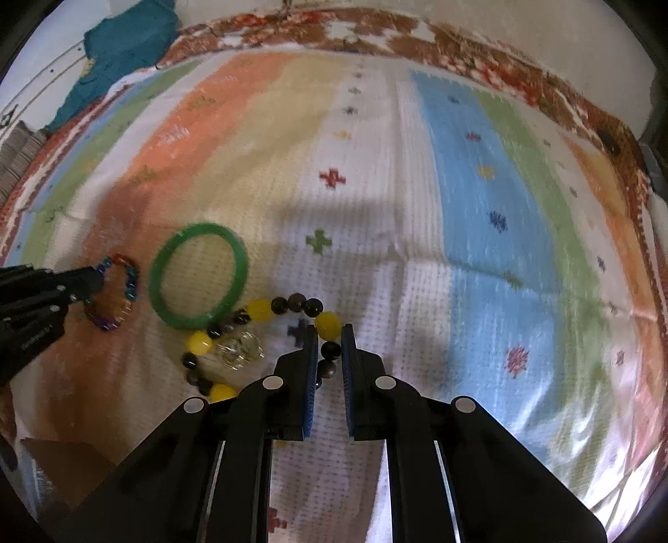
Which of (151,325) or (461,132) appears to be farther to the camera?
(461,132)

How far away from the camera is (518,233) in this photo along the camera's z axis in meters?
0.177

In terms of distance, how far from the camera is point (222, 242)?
160 millimetres

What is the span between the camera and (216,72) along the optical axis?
290 mm

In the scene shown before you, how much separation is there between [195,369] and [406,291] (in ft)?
0.434

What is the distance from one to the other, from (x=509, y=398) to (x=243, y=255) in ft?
0.642

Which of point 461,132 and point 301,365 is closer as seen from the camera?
point 301,365

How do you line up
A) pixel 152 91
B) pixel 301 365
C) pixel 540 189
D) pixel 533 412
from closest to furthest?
1. pixel 301 365
2. pixel 533 412
3. pixel 540 189
4. pixel 152 91

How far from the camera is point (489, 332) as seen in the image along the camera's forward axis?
0.139 m

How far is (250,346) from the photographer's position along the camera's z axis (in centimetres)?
13.2

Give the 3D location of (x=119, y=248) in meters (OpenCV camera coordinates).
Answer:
(-0.176, -0.020, 0.156)

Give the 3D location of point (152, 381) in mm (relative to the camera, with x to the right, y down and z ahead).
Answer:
(-112, 67, 119)

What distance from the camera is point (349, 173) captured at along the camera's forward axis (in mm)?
187

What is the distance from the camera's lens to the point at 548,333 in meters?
0.140

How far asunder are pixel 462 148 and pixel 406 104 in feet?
0.301

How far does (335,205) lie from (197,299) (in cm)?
11.0

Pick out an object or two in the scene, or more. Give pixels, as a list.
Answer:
- clear charm (240, 348)
- yellow-and-dark bead bracelet (259, 309)

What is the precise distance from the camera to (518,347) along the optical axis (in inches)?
5.32
